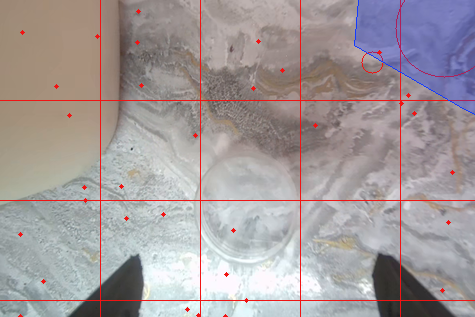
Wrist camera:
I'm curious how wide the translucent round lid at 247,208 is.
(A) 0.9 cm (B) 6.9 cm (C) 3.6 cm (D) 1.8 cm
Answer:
(B)
